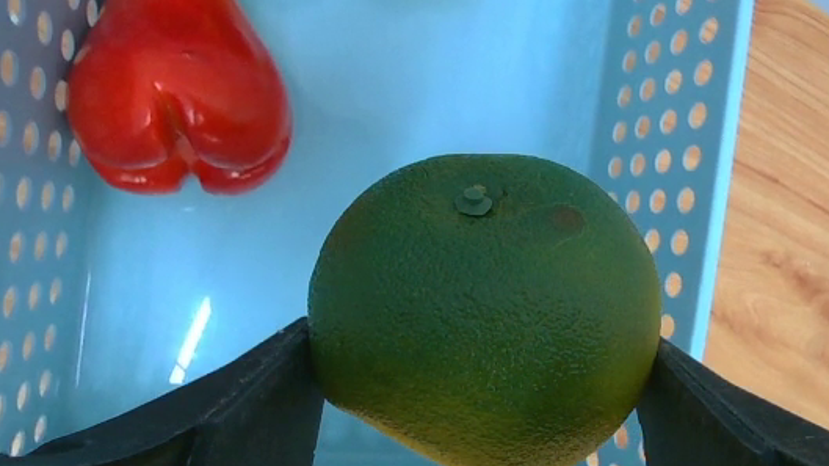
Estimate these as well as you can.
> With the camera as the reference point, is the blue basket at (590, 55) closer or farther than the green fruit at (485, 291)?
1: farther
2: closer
1: farther
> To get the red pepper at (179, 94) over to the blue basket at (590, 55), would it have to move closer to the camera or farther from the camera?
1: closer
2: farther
2: farther
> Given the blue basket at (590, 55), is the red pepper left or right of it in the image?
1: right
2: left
2: left
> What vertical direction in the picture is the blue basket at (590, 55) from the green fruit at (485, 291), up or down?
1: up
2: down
1: up
